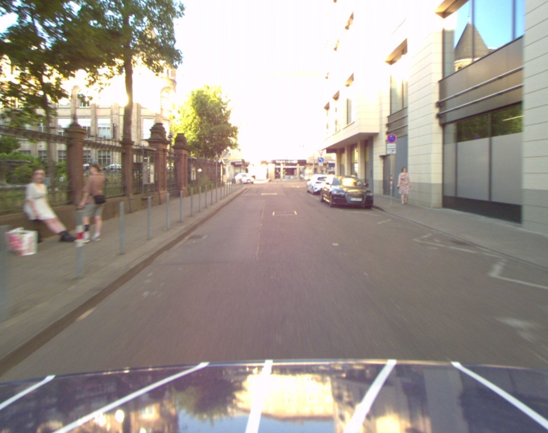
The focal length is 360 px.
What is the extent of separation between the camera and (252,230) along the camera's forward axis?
10.9 meters

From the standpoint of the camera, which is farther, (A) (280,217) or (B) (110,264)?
(A) (280,217)

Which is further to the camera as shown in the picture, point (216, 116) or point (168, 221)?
point (216, 116)

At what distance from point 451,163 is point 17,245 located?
14885mm

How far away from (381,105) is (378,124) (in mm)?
1155

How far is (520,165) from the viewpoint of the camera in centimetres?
1077

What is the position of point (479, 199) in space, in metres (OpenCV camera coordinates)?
(7.16, -0.64, 12.85)

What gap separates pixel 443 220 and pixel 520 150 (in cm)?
326

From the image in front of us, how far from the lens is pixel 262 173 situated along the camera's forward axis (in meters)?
63.1

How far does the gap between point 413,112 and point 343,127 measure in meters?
10.8

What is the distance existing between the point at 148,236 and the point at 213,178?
22096 mm

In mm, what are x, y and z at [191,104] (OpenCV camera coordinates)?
(-7016, -9519, 29832)

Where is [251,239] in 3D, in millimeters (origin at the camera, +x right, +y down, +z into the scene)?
(-597, 568, 9389)

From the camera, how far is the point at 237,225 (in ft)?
39.1

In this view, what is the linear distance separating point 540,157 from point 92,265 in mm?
10535

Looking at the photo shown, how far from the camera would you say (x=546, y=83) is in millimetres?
8780

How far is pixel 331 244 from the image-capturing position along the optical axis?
8556 millimetres

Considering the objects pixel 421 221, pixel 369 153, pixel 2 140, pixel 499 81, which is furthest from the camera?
pixel 369 153

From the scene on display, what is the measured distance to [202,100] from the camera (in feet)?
96.6

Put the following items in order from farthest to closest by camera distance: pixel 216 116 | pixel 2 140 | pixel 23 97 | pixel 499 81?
pixel 216 116 → pixel 499 81 → pixel 23 97 → pixel 2 140

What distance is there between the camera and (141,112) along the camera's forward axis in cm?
5930

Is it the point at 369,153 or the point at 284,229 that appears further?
the point at 369,153

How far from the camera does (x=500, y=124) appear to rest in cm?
3061
